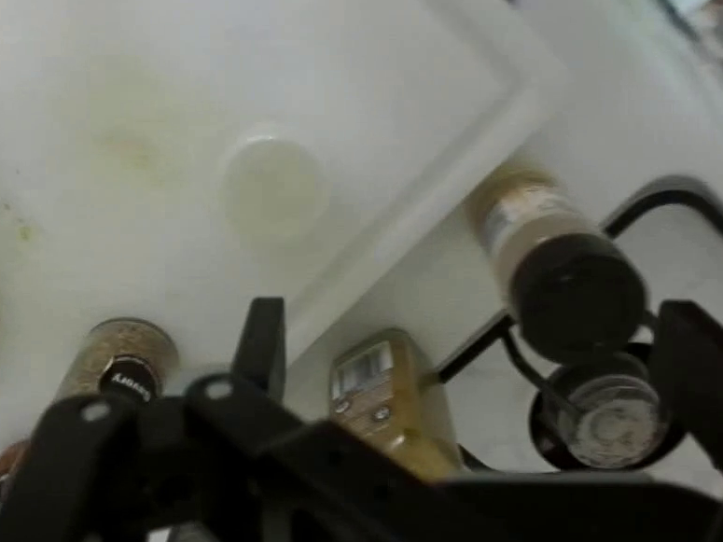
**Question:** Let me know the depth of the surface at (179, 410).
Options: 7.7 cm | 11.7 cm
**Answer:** 11.7 cm

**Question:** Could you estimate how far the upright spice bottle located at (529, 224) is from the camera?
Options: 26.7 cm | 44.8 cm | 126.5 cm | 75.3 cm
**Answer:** 26.7 cm

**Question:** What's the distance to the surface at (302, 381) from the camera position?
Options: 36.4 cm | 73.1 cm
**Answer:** 36.4 cm

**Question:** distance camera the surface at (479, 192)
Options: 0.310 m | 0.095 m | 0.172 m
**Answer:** 0.310 m

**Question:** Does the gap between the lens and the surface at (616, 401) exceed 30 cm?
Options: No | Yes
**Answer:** Yes

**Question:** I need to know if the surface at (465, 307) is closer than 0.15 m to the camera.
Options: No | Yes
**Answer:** No

